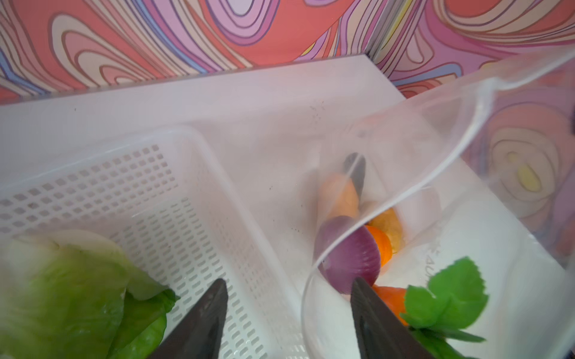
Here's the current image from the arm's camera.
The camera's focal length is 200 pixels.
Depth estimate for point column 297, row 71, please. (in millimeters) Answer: About 547 mm
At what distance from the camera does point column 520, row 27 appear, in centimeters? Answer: About 40.4 cm
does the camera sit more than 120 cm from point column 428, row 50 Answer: No
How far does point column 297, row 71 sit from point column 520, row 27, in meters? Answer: About 0.466 m
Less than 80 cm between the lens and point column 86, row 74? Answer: Yes
